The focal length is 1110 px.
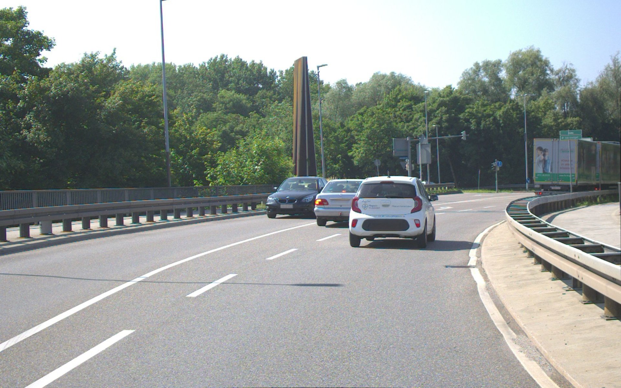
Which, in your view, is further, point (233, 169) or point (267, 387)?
point (233, 169)

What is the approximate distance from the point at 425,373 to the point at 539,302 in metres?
4.39

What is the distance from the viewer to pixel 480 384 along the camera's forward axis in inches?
329

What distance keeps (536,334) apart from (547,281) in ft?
14.4

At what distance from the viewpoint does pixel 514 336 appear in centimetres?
1069

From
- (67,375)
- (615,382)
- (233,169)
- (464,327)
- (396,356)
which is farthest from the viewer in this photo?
(233,169)

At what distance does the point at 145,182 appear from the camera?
46095 mm

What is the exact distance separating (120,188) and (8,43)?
7.63 meters

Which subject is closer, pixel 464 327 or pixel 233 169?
pixel 464 327

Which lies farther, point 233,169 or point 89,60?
point 233,169

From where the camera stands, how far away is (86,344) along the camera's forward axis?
10172 mm

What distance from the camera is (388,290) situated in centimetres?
1479

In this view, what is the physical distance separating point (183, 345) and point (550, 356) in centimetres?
330

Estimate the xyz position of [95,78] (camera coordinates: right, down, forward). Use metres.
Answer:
(-9.00, -4.68, 46.85)

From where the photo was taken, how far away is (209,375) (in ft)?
28.6

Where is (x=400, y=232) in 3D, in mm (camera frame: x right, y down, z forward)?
(1841, 844, 22166)

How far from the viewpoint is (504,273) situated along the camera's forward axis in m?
16.6

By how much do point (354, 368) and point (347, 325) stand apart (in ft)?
8.60

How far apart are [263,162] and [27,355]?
153 ft

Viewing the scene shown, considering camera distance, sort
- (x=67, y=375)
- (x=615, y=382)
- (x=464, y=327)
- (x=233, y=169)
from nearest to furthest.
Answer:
1. (x=615, y=382)
2. (x=67, y=375)
3. (x=464, y=327)
4. (x=233, y=169)

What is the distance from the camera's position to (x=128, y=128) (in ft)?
141

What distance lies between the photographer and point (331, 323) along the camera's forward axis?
38.2 feet

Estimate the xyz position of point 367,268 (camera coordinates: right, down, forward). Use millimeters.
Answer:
(965, 1281, 18122)
